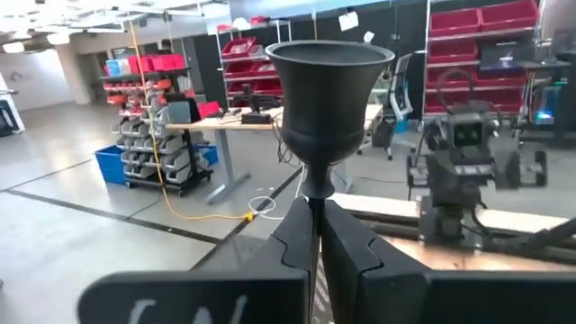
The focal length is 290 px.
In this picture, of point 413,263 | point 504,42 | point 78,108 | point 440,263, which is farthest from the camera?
point 78,108

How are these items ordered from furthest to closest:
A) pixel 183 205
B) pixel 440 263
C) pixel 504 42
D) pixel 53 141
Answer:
pixel 53 141
pixel 504 42
pixel 183 205
pixel 440 263

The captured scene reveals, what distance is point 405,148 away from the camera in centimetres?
370.1

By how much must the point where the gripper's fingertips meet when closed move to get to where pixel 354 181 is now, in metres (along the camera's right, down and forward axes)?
(0.641, 0.149, 2.870)

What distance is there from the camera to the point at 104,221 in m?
2.66

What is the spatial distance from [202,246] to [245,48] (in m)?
4.42

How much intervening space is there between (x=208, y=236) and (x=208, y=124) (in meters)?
0.92

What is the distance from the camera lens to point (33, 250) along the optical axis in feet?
7.59

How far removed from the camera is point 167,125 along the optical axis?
2651mm

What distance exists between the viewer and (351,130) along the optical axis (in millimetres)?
86

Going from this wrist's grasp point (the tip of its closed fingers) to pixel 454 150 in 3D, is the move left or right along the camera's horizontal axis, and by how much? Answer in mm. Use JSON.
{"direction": "right", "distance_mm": 252}

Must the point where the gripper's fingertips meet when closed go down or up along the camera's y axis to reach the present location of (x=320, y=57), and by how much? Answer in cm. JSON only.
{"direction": "up", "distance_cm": 5.5}

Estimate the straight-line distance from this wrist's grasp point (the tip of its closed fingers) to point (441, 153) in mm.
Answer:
426

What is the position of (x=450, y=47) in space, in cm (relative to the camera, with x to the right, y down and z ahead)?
(214.8, -157.9, 387.6)

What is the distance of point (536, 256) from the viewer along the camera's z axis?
572mm

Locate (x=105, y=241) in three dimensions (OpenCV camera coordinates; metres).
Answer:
(-1.495, 0.622, 2.341)

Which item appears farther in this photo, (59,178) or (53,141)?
(53,141)

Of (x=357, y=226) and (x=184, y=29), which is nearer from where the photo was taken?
(x=357, y=226)

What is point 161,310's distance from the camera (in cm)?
3.6

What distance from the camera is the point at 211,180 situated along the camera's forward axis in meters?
3.33

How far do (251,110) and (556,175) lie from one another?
285.1 cm

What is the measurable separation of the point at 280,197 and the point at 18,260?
6.910 ft

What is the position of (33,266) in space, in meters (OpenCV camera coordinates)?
(-1.878, 0.746, 2.112)

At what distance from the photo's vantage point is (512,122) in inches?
148.85

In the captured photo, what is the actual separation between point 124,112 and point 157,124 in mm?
597

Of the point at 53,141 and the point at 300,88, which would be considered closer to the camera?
the point at 300,88

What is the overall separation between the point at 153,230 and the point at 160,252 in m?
0.36
